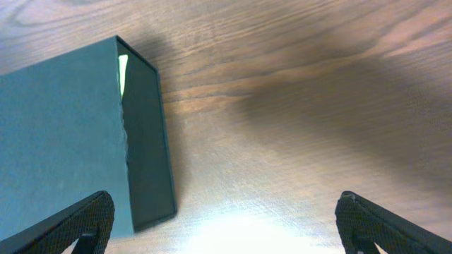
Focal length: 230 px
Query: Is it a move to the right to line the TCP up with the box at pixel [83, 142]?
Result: No.
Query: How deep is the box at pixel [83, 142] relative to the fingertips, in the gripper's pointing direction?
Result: 10.7cm.
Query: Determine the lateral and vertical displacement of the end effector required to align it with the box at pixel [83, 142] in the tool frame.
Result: Left 12.7cm, down 2.7cm.
